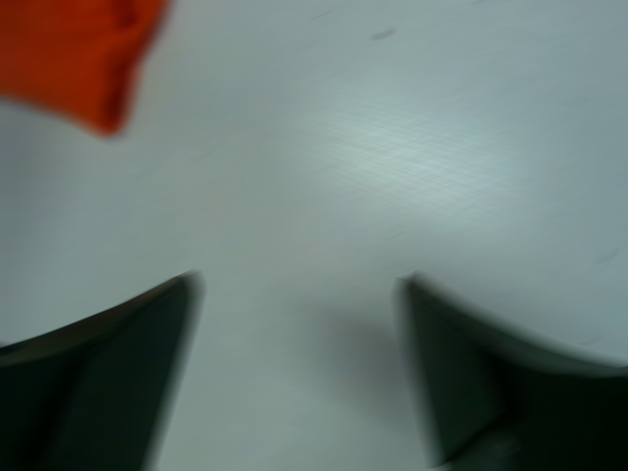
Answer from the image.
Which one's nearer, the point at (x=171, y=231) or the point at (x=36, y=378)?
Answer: The point at (x=36, y=378).
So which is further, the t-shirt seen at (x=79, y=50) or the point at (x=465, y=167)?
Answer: The t-shirt seen at (x=79, y=50).
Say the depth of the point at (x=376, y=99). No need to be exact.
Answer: Around 30 centimeters.
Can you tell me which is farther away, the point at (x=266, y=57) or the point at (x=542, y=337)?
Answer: The point at (x=266, y=57).
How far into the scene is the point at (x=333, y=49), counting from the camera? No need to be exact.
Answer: Around 31 centimeters.
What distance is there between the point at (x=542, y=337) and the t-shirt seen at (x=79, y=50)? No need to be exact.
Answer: Around 46 centimeters.
